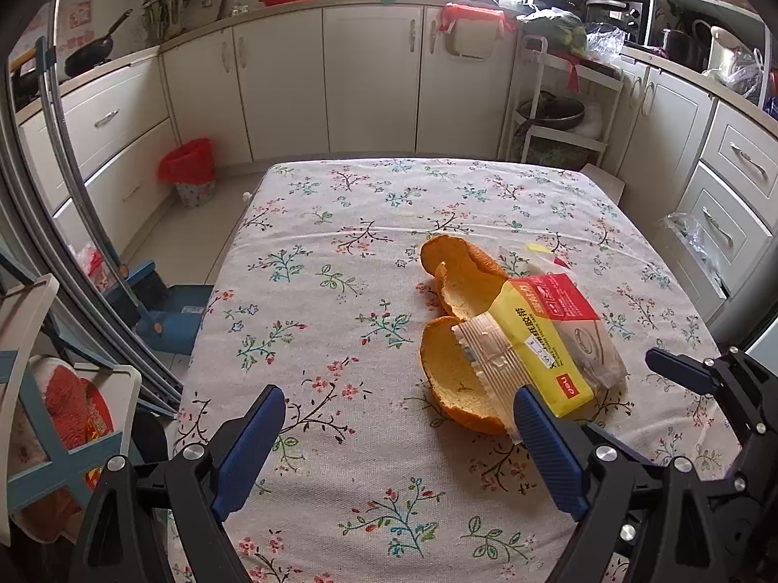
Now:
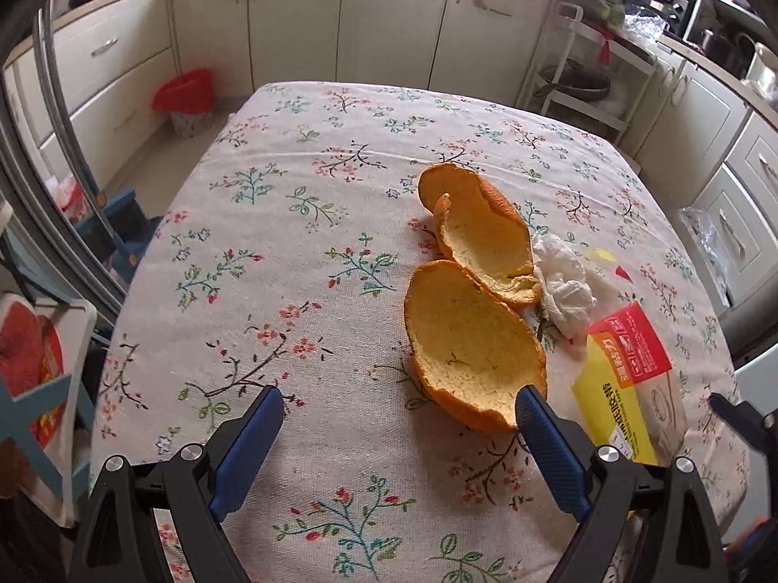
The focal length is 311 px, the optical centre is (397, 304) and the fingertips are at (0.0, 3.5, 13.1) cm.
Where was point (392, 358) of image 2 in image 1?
[416, 392]
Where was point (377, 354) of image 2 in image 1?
[405, 390]
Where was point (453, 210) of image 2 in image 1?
[449, 274]
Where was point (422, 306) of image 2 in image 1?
[434, 352]
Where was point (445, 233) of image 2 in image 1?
[445, 293]
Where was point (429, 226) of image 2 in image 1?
[433, 287]
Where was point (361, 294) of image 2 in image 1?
[387, 348]
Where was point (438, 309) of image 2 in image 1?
[445, 352]
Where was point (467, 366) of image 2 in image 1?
[473, 391]
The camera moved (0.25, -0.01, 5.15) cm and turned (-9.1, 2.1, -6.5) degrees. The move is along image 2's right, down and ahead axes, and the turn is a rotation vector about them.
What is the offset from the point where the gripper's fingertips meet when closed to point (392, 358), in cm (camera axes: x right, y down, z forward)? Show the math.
Same point in image 1: (416, 392)
Lens distortion: too large to triangulate
Depth by eye ~ 14.2 cm
Right of the camera = (x - centre x) * depth / focal length = (392 - 397) * 14.2 / 311 = -0.2 cm
Down from the camera = (y - centre y) * depth / focal length = (358 - 304) * 14.2 / 311 = 2.5 cm
From the fingertips = (right, down, depth) - fingertips = (-0.2, 2.5, 14.2) - (0.0, 3.5, 13.1) = (-0.2, -1.0, 1.1) cm
Between the fingers? maybe
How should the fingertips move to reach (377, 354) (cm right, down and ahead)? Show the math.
Same point in image 1: (405, 390)
Lens distortion: too large to triangulate
Depth by eye ~ 14.2 cm
Right of the camera = (x - centre x) * depth / focal length = (377 - 397) * 14.2 / 311 = -0.9 cm
Down from the camera = (y - centre y) * depth / focal length = (354 - 304) * 14.2 / 311 = 2.3 cm
From the fingertips = (right, down, depth) - fingertips = (-0.9, 2.3, 14.2) - (0.0, 3.5, 13.1) = (-0.9, -1.2, 1.1) cm
Between the fingers? maybe
